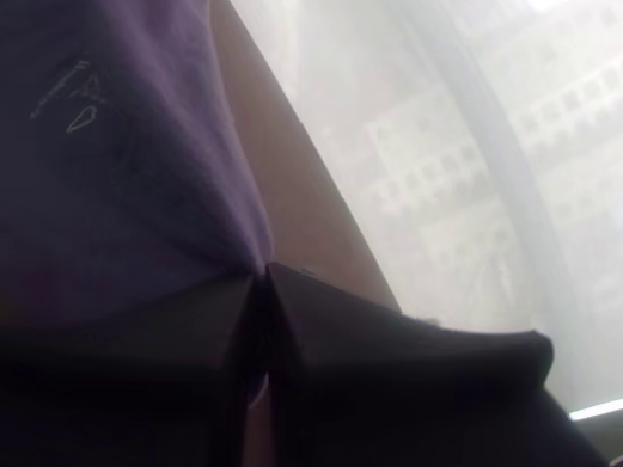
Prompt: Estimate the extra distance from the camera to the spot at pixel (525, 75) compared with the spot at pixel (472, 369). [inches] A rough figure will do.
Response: The difference in camera distance, the spot at pixel (525, 75) minus the spot at pixel (472, 369), is 20 inches.

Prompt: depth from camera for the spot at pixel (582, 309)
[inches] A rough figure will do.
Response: The spot at pixel (582, 309) is at a depth of 24 inches.

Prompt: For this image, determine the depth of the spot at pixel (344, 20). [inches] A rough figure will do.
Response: From the lens, the spot at pixel (344, 20) is about 26 inches away.

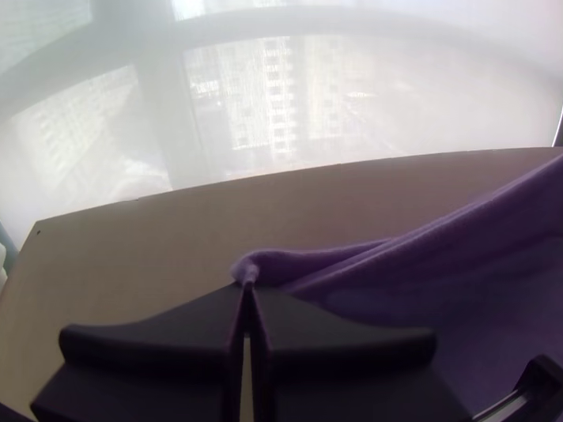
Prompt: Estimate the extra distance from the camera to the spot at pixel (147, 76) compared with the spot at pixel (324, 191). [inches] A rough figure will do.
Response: The difference in camera distance, the spot at pixel (147, 76) minus the spot at pixel (324, 191), is 5 inches.

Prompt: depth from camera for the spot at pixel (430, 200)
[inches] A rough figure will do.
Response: The spot at pixel (430, 200) is at a depth of 10 inches.

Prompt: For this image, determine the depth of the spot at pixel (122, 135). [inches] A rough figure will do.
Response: From the lens, the spot at pixel (122, 135) is about 18 inches away.

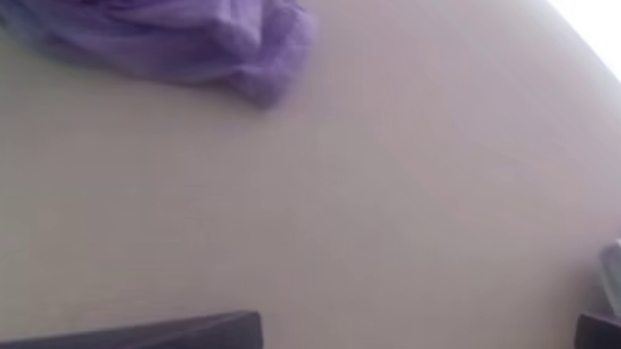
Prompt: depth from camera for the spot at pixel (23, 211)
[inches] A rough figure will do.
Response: The spot at pixel (23, 211) is at a depth of 12 inches.

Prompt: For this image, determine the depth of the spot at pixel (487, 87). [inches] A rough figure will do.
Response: From the lens, the spot at pixel (487, 87) is about 16 inches away.

